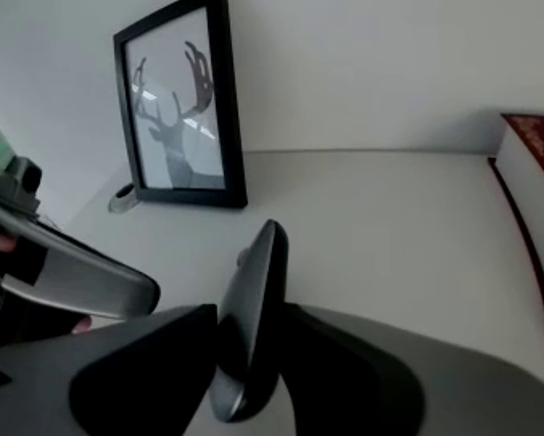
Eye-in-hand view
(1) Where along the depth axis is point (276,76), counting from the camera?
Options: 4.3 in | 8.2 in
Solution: 8.2 in
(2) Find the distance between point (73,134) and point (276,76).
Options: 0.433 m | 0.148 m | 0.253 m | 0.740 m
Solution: 0.433 m
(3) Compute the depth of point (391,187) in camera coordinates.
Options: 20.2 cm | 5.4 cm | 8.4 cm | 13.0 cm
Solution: 20.2 cm
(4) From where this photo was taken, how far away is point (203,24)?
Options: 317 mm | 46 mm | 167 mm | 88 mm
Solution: 167 mm
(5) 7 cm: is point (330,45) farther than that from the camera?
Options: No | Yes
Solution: Yes
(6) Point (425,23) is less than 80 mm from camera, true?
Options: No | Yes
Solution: No
